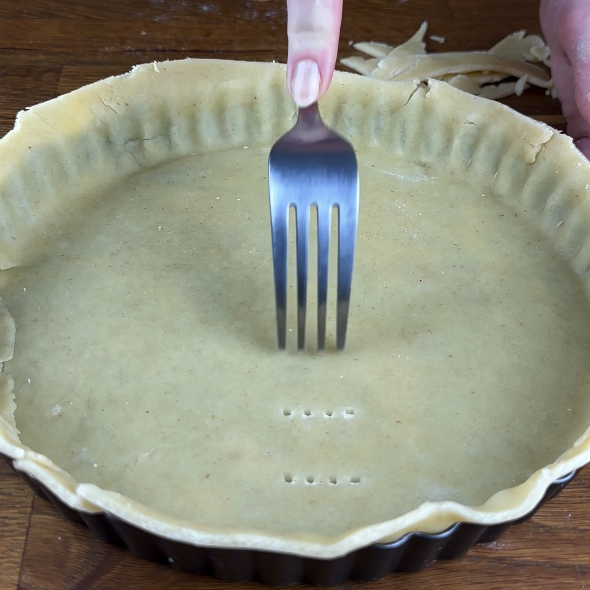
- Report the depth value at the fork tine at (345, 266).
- Close to 0.296 meters.
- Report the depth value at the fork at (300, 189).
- Close to 0.298 meters.
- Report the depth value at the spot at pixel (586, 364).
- Close to 0.317 meters.
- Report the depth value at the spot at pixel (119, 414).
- Close to 0.301 meters.
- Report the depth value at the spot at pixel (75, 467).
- Close to 0.290 meters.
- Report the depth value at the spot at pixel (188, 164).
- Close to 0.375 meters.
